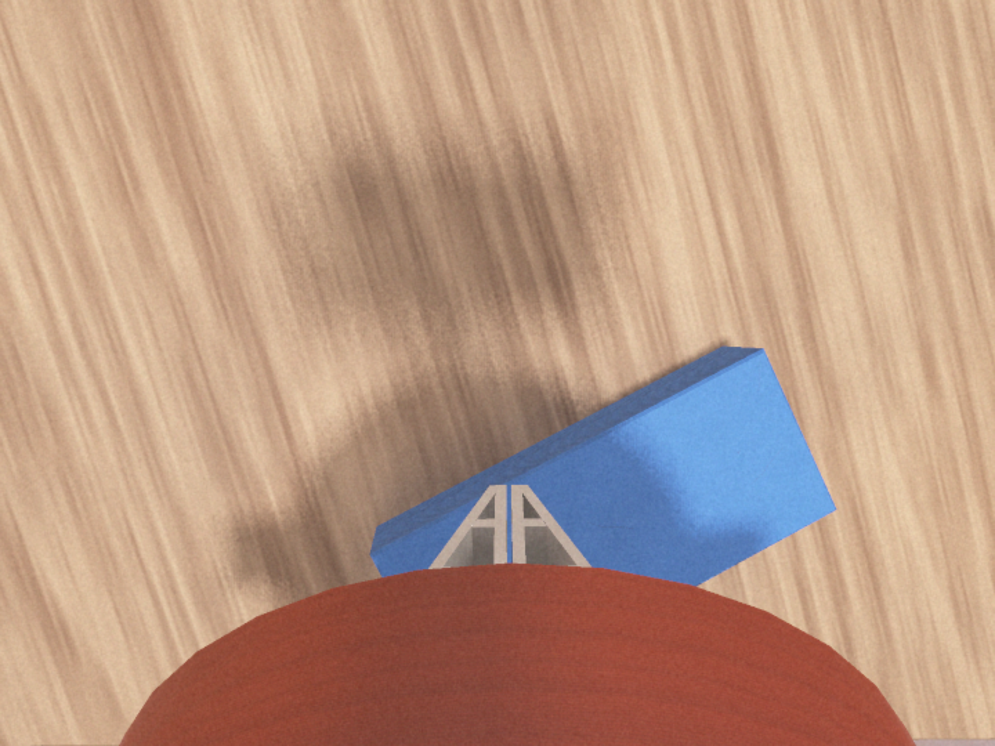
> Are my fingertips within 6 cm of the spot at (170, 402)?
no
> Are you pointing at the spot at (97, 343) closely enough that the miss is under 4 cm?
no
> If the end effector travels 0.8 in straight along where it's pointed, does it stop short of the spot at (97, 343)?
yes
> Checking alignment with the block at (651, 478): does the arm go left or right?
Hmm, right.
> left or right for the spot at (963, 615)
Right for the spot at (963, 615).
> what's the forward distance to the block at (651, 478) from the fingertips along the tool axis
1.6 cm more.
